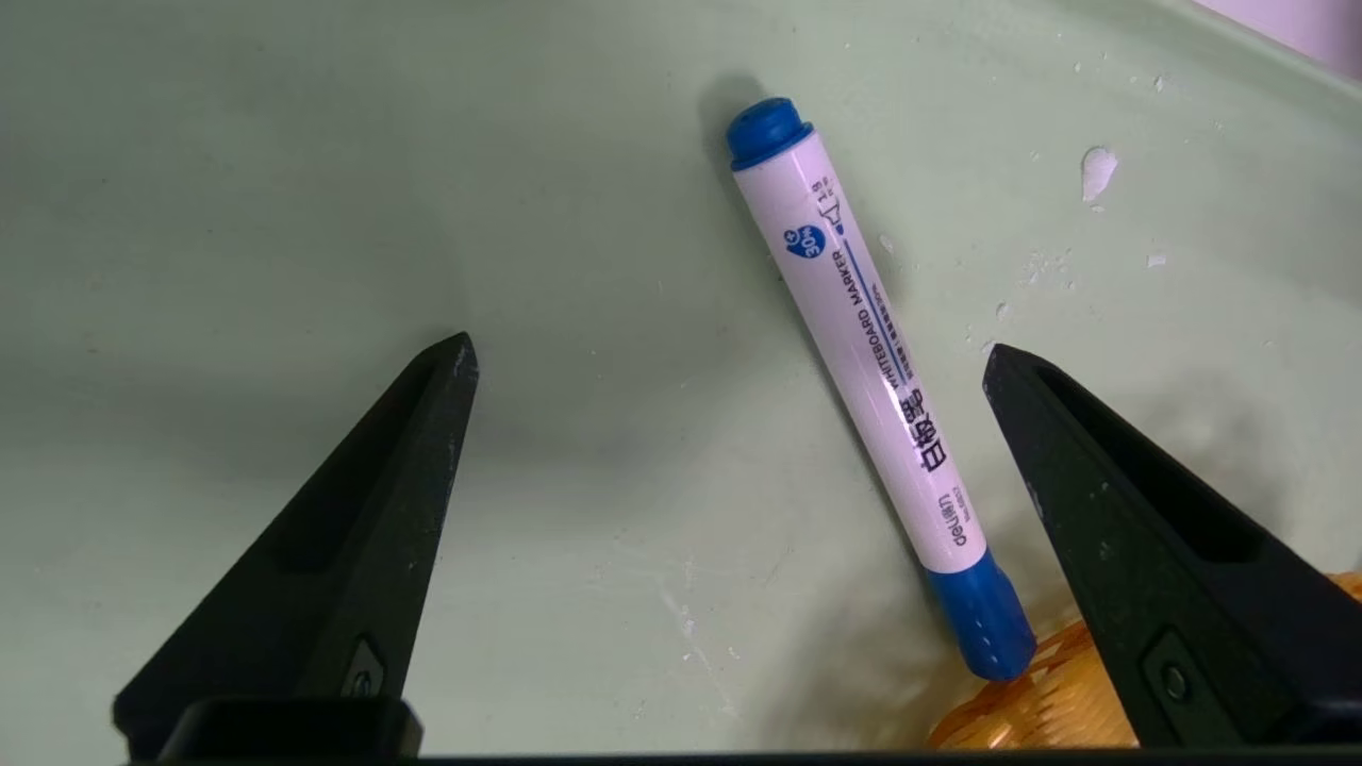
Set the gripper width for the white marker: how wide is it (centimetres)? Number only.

1.5

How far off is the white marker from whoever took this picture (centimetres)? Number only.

13.5

